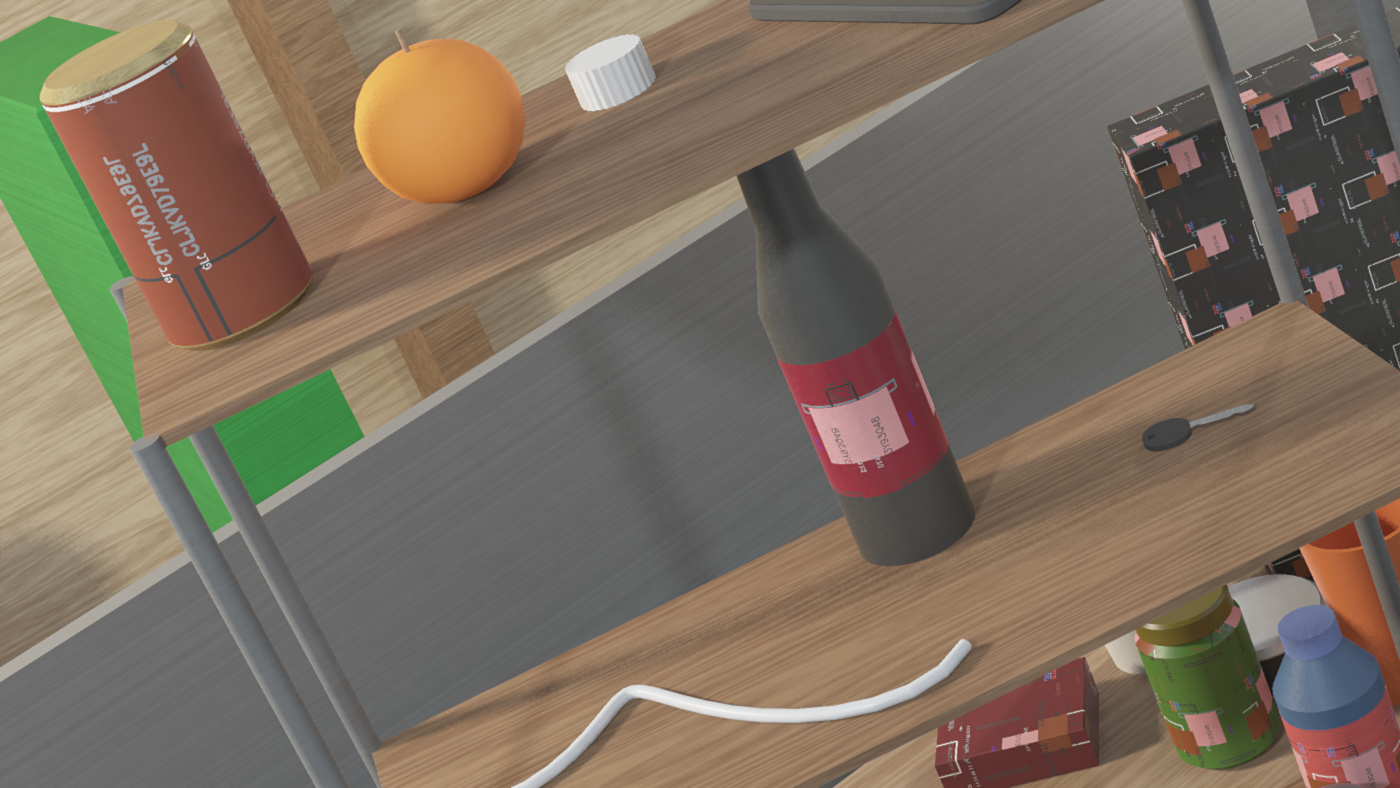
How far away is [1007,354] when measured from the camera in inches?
79.43

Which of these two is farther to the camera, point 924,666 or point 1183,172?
point 1183,172

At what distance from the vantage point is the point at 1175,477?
1.258m

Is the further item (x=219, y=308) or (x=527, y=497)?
(x=527, y=497)

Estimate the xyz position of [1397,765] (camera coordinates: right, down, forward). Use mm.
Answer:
(364, 194, 1398)

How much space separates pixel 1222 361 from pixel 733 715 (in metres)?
0.318

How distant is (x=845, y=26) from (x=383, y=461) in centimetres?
71.3

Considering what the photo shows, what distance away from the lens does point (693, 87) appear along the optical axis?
3.773ft

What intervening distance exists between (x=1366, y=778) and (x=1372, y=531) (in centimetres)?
13.0

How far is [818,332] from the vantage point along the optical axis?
1.229 m

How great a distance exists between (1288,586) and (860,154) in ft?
1.628

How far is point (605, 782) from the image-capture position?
3.993 feet

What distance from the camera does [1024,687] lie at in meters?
1.610

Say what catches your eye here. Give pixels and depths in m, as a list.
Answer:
- cap [610,72]: 1.162 m

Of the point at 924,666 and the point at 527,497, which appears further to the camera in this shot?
the point at 527,497

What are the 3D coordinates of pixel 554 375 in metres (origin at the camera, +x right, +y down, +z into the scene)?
(-0.099, -0.013, 1.824)

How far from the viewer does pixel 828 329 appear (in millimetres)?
1228

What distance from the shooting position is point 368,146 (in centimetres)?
111.3
